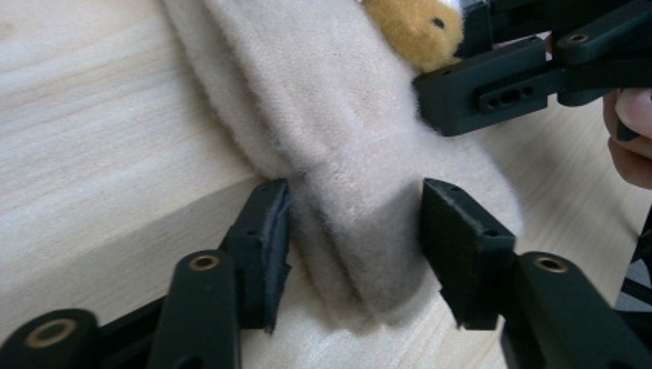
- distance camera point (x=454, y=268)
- ~74 mm
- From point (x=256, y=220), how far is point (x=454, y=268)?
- ~45 mm
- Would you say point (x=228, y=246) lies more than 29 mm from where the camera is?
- Yes
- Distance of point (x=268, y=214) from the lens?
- ~75 mm
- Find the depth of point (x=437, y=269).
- ~83 mm
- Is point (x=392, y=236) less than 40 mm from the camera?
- No
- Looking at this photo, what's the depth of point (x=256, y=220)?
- ~72 mm
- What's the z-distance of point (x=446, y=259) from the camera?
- ~78 mm
